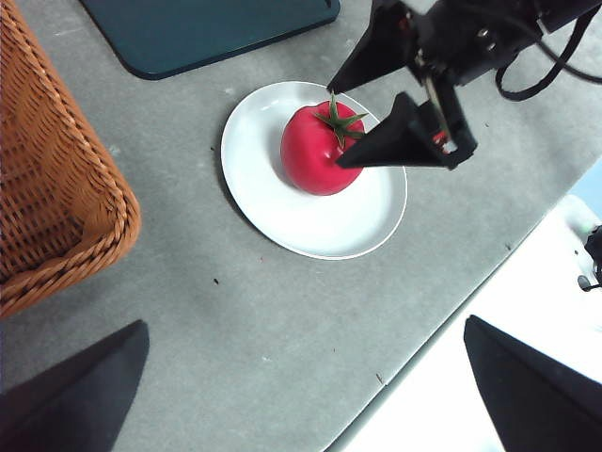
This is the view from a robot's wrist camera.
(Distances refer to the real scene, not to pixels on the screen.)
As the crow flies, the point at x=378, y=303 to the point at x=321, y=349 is 0.072 metres.
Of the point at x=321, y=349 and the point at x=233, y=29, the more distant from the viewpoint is the point at x=233, y=29.
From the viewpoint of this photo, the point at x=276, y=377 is 0.335 metres away.
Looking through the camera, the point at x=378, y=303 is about 0.391 metres away.
